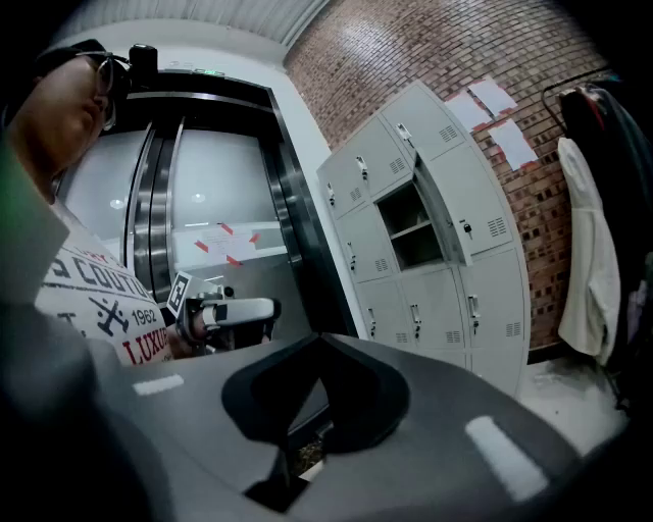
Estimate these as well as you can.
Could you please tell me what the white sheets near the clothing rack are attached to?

The brick wall

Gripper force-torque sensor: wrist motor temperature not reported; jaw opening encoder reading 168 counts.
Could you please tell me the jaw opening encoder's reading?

168 counts

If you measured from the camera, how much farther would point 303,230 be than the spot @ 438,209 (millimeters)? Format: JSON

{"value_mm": 547}

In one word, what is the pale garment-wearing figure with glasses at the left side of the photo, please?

Person

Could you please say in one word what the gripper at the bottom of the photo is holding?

Nothing

